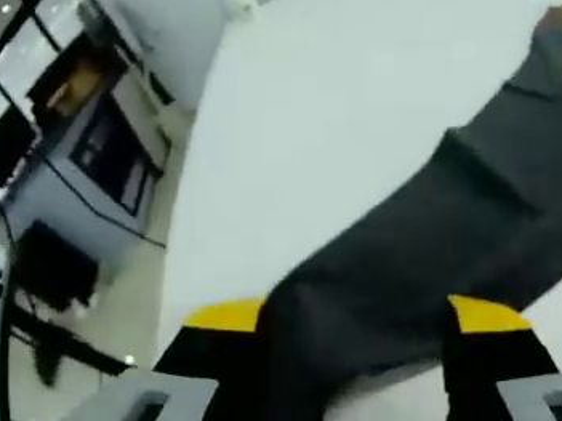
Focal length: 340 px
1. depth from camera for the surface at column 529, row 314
13.2 cm.
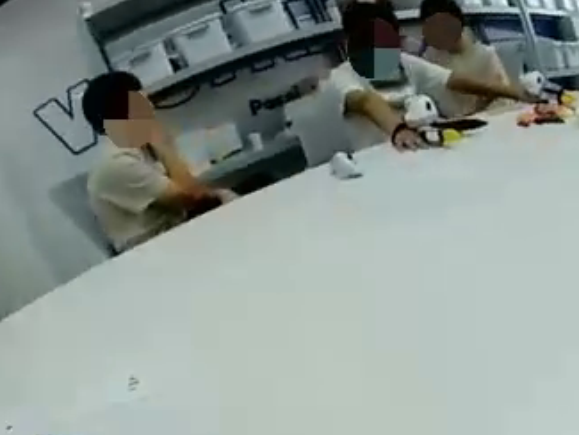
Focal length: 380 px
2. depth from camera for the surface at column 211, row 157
209.4 cm.
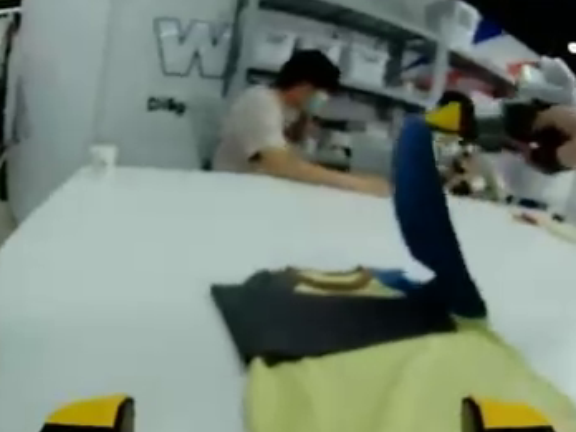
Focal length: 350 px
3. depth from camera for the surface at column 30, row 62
176.9 cm.
